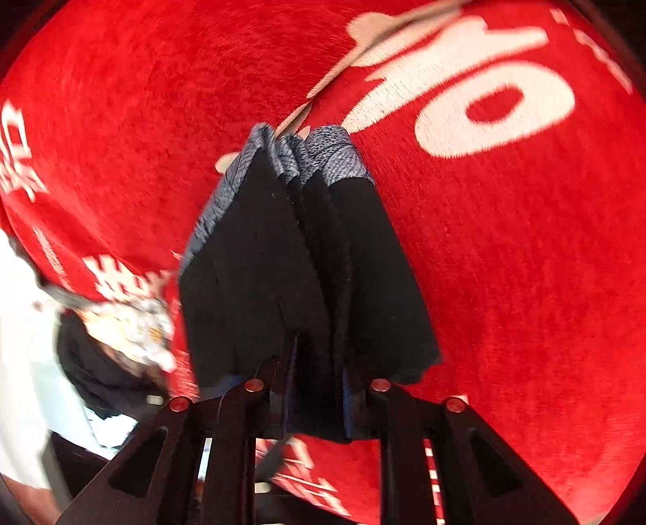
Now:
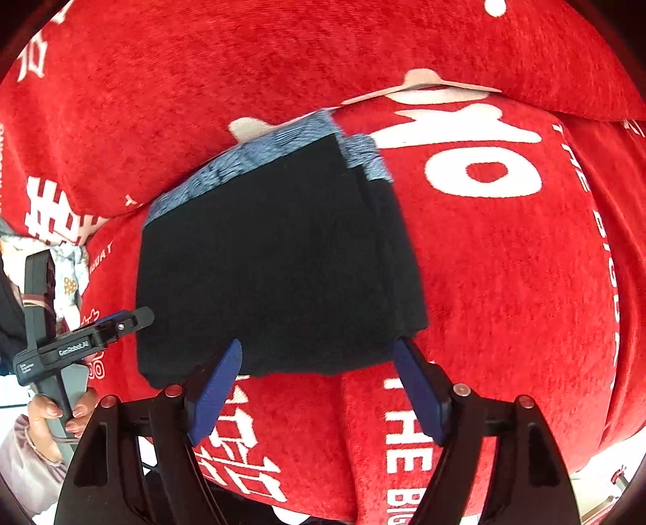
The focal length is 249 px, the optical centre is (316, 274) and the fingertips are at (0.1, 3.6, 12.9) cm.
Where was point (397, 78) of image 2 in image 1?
[343, 41]
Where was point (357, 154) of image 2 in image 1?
[311, 158]
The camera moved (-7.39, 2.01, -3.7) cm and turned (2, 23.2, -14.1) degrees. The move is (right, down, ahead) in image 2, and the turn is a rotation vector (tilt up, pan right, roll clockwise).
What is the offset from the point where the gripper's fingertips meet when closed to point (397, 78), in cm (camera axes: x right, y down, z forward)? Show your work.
In image 1: (343, 41)
Lens distortion: significant, but it mostly cancels in the depth
With the camera's turn undone = (343, 41) rotated by (-2, -23.2, 14.1) degrees = (296, 59)
Disparity in x = 296 - 397 = -101 px
Pixels from centre = 296 - 316 = -20 px
Depth = (focal length · move right - pixels from centre · move ahead) / disparity = (249 · (-7.39) - (-20) · (-3.7)) / (-101) = (-1840.11 - 74) / (-101) = -1914.11 / (-101) = 19.0 cm
Right of the camera ≈ 8.4 cm
Down from the camera ≈ -20.6 cm
From the fingertips = (right, down, depth) - fingertips = (8.4, -20.6, 19.0) - (0.1, 3.6, 12.9) = (8.3, -24.2, 6.1) cm
Between the fingers? no
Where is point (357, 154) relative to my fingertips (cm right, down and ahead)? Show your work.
In image 1: (311, 158)
Lens distortion: small
With the camera's turn undone = (311, 158) rotated by (-2, -23.2, 14.1) degrees = (236, 150)
Disparity in x = 236 - 357 = -121 px
Pixels from centre = 236 - 316 = -80 px
Depth = (focal length · move right - pixels from centre · move ahead) / disparity = (249 · (-7.39) - (-80) · (-3.7)) / (-121) = (-1840.11 - 296) / (-121) = -2136.11 / (-121) = 17.7 cm
Right of the camera ≈ 3.2 cm
Down from the camera ≈ -9.4 cm
From the fingertips = (right, down, depth) - fingertips = (3.2, -9.4, 17.7) - (0.1, 3.6, 12.9) = (3.1, -13.0, 4.8) cm
Between the fingers? no
